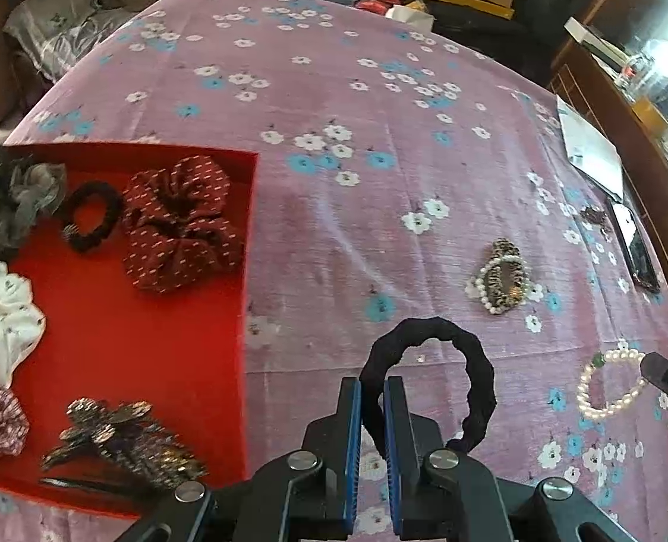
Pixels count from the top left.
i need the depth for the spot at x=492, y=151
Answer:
15.8 inches, roughly.
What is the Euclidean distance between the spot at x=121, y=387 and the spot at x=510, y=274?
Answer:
I'd say 12.2 inches.
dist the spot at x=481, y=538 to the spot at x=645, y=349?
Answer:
Approximately 17.6 inches.
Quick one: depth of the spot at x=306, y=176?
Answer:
Its depth is about 11.7 inches.
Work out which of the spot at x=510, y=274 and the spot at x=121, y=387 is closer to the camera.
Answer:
the spot at x=121, y=387
